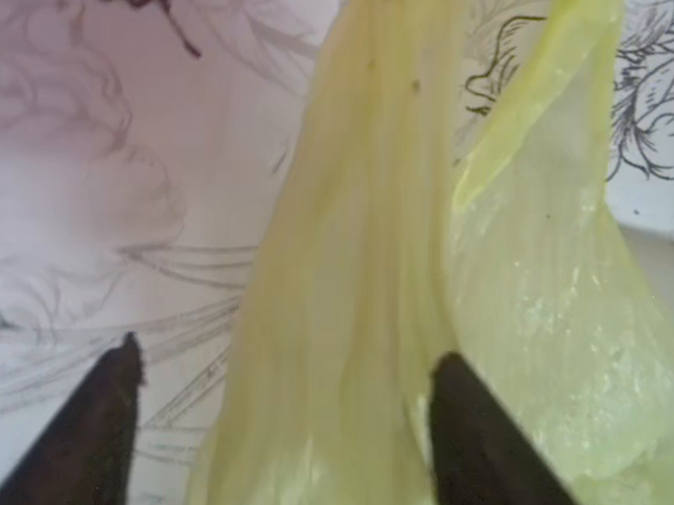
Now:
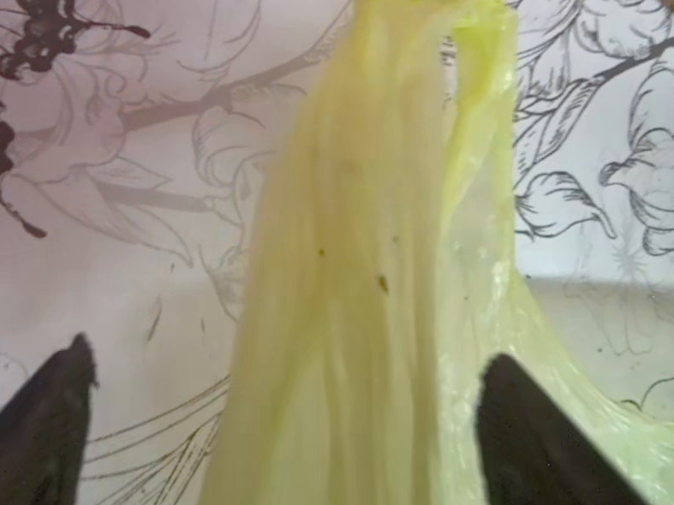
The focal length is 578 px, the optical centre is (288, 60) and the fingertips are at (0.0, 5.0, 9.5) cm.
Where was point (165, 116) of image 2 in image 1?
out of view
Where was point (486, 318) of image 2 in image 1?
[568, 241]
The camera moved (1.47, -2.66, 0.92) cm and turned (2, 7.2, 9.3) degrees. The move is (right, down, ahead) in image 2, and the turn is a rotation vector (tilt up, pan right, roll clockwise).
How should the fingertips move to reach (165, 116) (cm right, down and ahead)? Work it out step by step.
Same point in image 1: out of view, so can't triangulate
Estimated depth ≈ 13.0 cm
Right of the camera = (x − centre x) × depth / focal length = (165 − 288) × 13.0 / 578 = -2.8 cm
Down from the camera = (y − centre y) × depth / focal length = (116 − 60) × 13.0 / 578 = 1.3 cm
From the fingertips = (right, down, depth) − fingertips = (-2.8, 1.3, 13.0) − (0.0, 5.0, 9.5) = (-2.8, -3.7, 3.5) cm
Between the fingers? no
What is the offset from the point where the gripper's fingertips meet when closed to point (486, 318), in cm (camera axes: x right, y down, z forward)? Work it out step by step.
Same point in image 1: (568, 241)
Lens distortion: small
With the camera's turn undone = (568, 241) rotated by (-2, -7.2, -9.3) degrees = (511, 213)
Parallax in y = 213 − 318 = -105 px
Pixels from centre = 213 − 60 = 153 px
Depth = (focal length × move down − pixels from centre × move ahead) / parallax = (578 × (-2.66) − 153 × 0.92) / (-105) = (-1537.48 − 140.76) / (-105) = -1678.24 / (-105) = 16.0 cm
Right of the camera ≈ 5.5 cm
Down from the camera ≈ 6.7 cm
From the fingertips = (right, down, depth) − fingertips = (5.5, 6.7, 16.0) − (0.0, 5.0, 9.5) = (5.5, 1.7, 6.5) cm
Between the fingers? no
